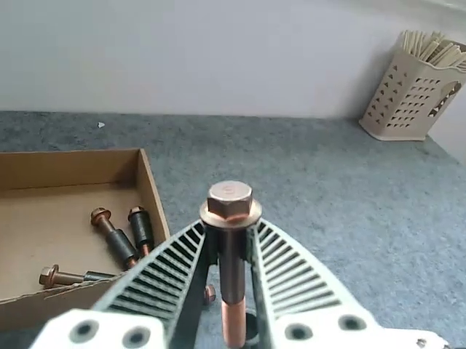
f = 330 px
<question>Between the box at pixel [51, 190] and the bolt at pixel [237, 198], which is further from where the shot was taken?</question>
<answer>The box is farther.</answer>
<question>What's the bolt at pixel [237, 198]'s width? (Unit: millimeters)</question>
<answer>Roughly 16 millimeters.</answer>
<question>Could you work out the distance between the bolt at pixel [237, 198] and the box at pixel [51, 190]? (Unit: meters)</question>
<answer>I get 0.305 meters.</answer>
